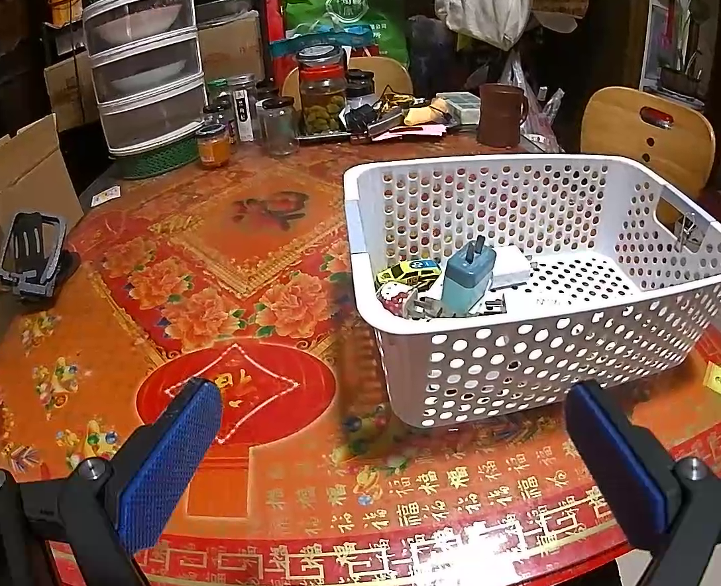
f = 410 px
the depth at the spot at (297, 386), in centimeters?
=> It's roughly 35.1 cm from the lens.
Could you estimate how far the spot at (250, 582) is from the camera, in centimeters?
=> 21.9 cm or so.
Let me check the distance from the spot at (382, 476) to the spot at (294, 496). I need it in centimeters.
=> It comes to 6.7 cm.
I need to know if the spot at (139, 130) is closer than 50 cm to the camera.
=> no
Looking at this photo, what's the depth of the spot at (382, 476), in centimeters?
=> About 28.1 cm from the camera.
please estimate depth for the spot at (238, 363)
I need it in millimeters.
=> Maybe 376 mm.
